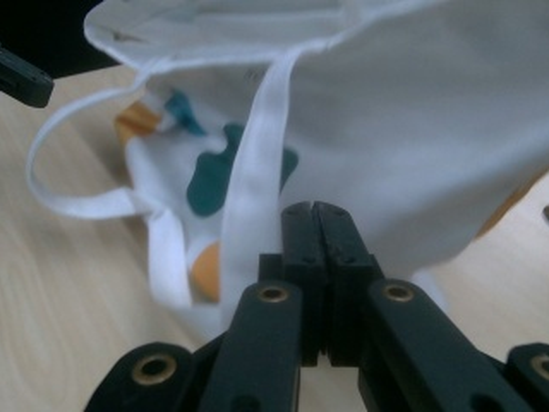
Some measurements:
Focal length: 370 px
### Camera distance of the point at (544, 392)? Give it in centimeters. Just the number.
4.9

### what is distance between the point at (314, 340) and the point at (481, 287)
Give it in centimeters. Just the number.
29.1

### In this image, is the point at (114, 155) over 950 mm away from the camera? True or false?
False

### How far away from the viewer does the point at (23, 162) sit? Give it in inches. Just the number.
15.0

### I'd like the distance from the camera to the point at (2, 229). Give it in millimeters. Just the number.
317

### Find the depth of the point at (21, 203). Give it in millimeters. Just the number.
340

